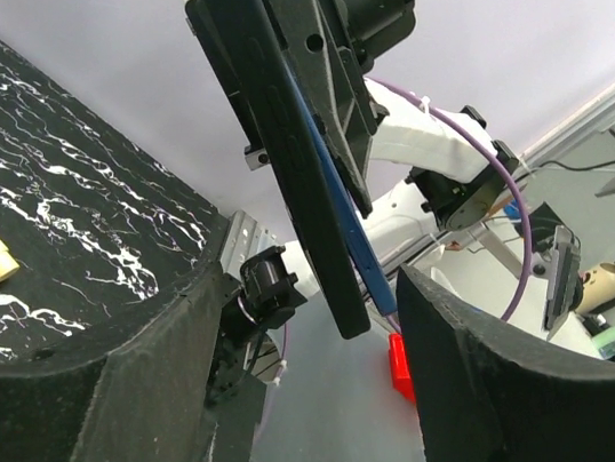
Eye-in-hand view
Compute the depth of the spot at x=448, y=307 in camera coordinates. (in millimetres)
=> It's roughly 101 millimetres from the lens.
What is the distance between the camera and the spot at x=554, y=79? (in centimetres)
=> I'd estimate 71.4 centimetres.
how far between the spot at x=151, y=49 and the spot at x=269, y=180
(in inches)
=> Around 11.7 inches, point to point.
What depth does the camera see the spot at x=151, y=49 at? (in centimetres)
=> I'd say 70.9 centimetres.
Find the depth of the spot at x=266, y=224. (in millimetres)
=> The camera is 911 millimetres from the spot at x=266, y=224.
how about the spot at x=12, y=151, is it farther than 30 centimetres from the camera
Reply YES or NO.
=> YES
